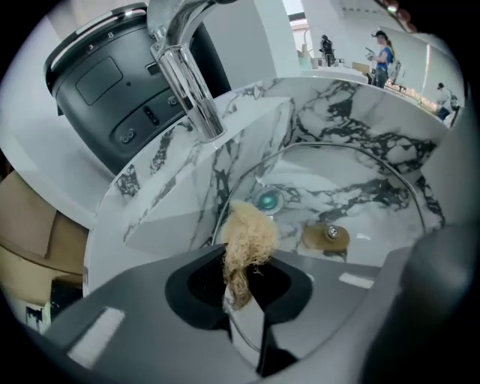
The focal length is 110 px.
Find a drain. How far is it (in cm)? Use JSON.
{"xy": [268, 200], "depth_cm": 21.9}
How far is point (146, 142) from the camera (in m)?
0.353
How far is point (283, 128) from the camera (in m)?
0.218
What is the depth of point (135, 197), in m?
0.148
